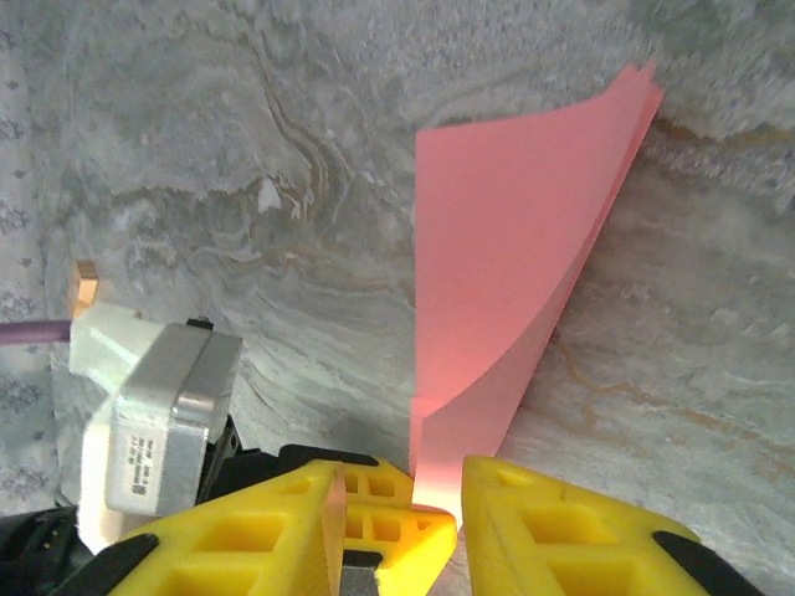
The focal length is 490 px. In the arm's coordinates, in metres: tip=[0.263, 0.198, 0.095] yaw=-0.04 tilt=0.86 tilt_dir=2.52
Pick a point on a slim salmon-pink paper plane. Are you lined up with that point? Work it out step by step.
Slim salmon-pink paper plane: at (517, 193)
Where the gripper would land if lowered vertically: (581, 407)
Gap right in the image ≈ -0.019 m
Gap up in the image ≈ 0.068 m
Image right, in the arm's axes = (cos(yaw), sin(yaw)) = (cos(-0.04), sin(-0.04)) = (0.999, -0.040)
Image up, in the arm's axes = (-sin(yaw), cos(yaw)) = (0.040, 0.999)
Move = gap right · image right + gap up · image up = -0.019 · (0.999, -0.040) + 0.068 · (0.040, 0.999) = (-0.016, 0.069) m
New position = tip + move = (0.263, 0.198) + (-0.016, 0.069) = (0.247, 0.267) m
Length of the move = √((-0.016)² + 0.069²) = 0.071 m
Lined up (within 0.02 m)? 0.071 ≥ 0.02, so no
